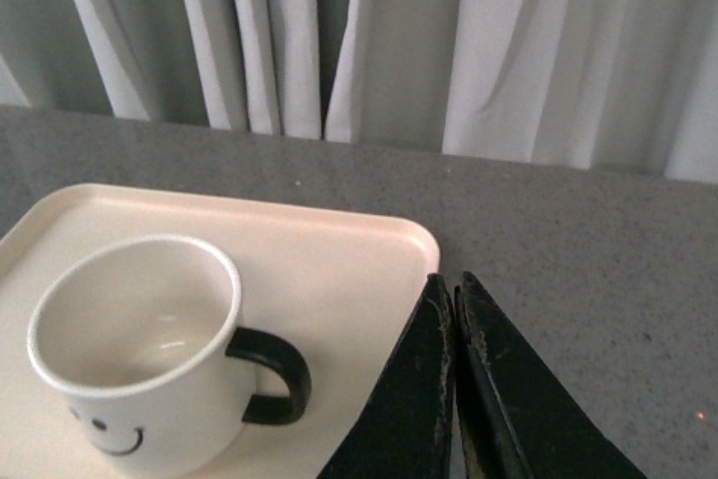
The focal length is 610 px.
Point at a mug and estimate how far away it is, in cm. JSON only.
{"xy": [138, 337], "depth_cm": 35.5}
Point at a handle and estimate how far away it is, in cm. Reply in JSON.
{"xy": [249, 344], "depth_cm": 27.7}
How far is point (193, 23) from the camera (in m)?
0.503
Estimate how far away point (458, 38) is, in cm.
46.0
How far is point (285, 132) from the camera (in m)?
0.562
